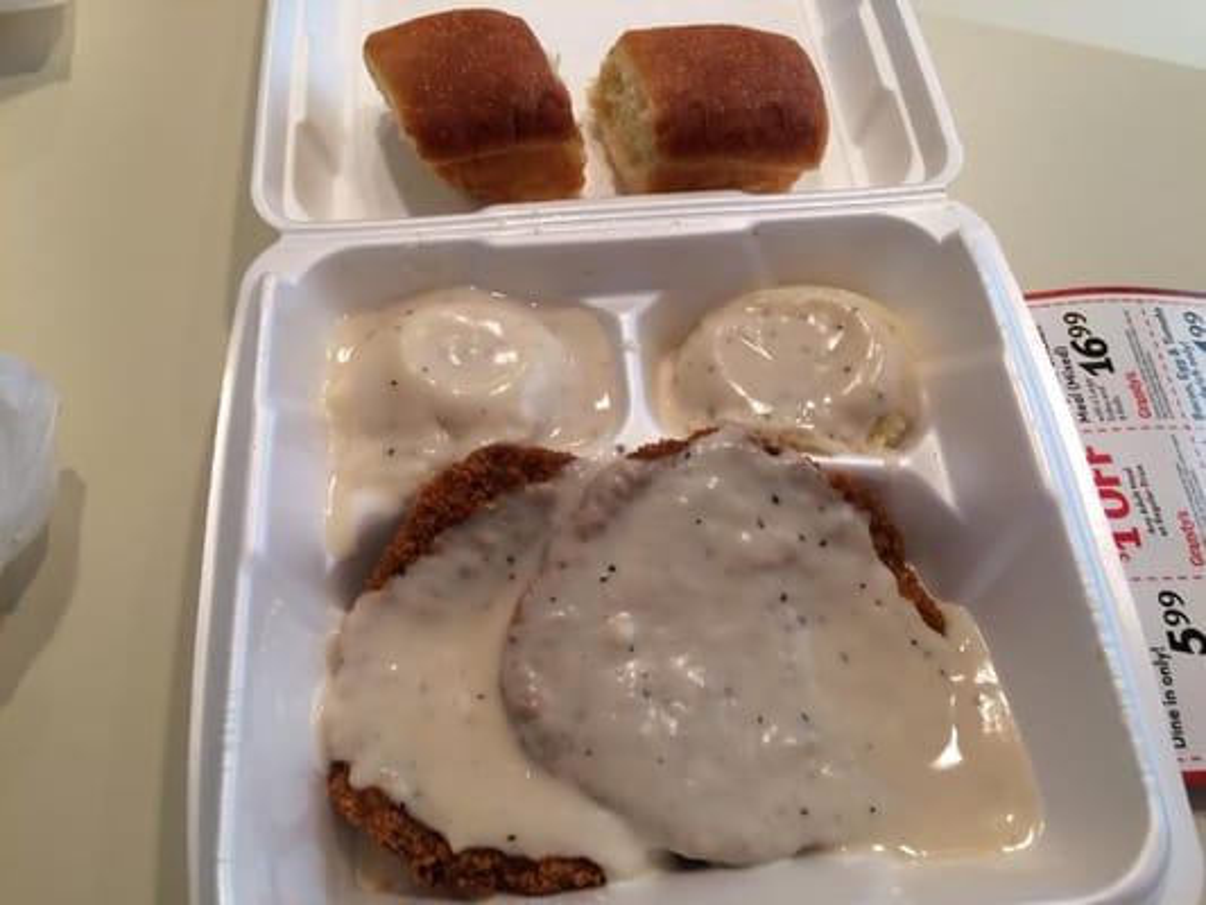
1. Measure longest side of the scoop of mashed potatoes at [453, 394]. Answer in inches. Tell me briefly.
Approximately 3.4 inches.
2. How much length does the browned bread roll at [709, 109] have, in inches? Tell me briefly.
I'd say 3.0 inches.
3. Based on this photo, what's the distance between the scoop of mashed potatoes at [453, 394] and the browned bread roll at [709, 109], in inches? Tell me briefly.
The distance is about 5.0 inches.
